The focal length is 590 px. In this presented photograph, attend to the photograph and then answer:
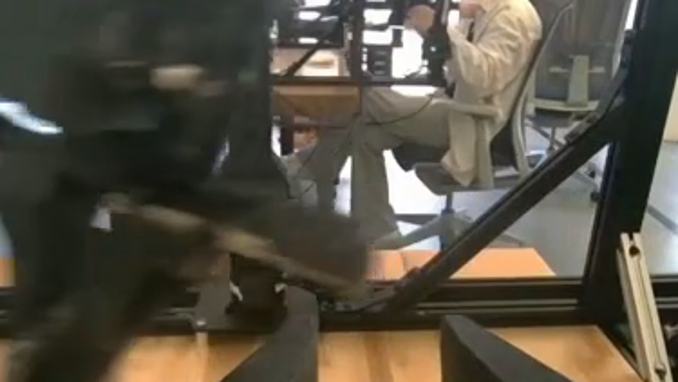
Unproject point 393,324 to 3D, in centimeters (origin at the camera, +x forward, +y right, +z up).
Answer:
(59.9, 5.6, -13.9)

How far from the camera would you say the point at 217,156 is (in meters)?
0.191

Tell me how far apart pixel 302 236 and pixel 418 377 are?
40.4 centimetres

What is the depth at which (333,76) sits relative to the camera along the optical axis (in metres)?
1.967

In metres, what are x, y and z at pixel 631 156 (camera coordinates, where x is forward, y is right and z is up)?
(0.549, 0.273, 0.031)

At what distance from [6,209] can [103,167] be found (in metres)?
0.035

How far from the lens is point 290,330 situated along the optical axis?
96 millimetres

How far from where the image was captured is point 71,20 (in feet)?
0.454

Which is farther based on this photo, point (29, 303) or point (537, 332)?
point (537, 332)

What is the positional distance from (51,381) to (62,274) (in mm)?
34

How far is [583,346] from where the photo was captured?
1.885 ft

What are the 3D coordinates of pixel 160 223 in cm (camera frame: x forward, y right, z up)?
(18.1, -5.6, -1.0)

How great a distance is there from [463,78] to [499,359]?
1.963 metres

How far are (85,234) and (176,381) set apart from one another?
375mm

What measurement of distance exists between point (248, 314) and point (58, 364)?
415 millimetres

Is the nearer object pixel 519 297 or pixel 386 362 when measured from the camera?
pixel 386 362

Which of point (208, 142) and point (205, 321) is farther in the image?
point (205, 321)

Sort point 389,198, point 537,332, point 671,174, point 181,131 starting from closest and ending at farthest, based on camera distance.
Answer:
1. point 181,131
2. point 537,332
3. point 389,198
4. point 671,174

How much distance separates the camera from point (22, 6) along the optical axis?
0.458 ft

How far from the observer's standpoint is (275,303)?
23.40 inches

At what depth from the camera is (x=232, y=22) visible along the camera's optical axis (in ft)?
0.593

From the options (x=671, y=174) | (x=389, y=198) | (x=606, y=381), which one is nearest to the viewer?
(x=606, y=381)

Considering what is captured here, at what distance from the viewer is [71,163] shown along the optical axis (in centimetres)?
18.4
